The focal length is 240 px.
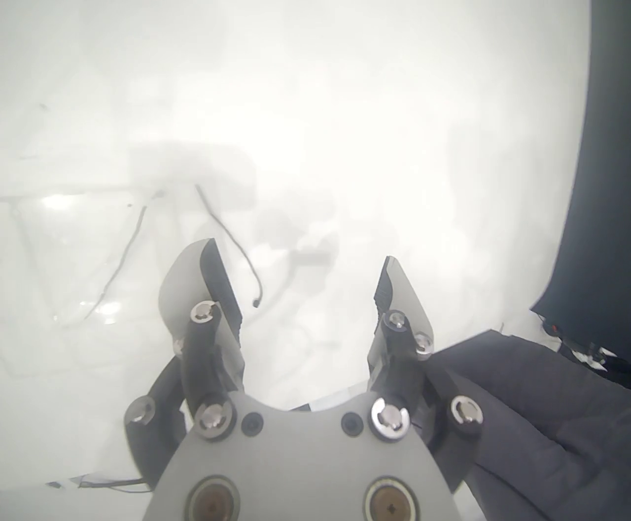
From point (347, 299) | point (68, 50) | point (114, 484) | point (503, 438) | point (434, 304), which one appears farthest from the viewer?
point (114, 484)

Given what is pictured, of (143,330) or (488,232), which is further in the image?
(488,232)

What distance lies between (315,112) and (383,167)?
0.217 ft

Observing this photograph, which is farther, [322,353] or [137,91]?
[322,353]

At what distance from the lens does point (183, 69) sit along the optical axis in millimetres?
128

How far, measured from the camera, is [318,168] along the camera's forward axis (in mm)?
169

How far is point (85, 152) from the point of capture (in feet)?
0.418

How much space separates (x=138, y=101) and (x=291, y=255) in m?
0.134

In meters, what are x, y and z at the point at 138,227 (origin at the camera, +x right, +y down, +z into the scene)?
(-0.109, -0.021, 0.148)

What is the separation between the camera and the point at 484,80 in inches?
7.16

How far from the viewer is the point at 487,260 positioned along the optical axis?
252mm

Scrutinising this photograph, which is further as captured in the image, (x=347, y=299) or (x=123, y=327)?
(x=347, y=299)

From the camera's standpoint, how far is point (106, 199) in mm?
138

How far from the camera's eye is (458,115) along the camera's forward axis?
0.609 feet

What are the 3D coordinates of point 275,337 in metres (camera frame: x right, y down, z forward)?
(-0.027, 0.068, 0.206)

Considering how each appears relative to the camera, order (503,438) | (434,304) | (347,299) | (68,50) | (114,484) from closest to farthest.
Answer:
(68,50), (347,299), (434,304), (503,438), (114,484)

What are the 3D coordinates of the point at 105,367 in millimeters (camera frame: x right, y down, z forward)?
(-153, 81, 170)

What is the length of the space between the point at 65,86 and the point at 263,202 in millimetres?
127

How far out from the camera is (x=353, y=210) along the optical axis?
18.7 cm

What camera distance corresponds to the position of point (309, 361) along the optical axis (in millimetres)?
227

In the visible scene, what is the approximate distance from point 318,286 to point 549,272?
13.17 inches

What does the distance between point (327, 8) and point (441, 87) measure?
10.2 centimetres

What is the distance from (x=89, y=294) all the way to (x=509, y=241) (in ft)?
1.276
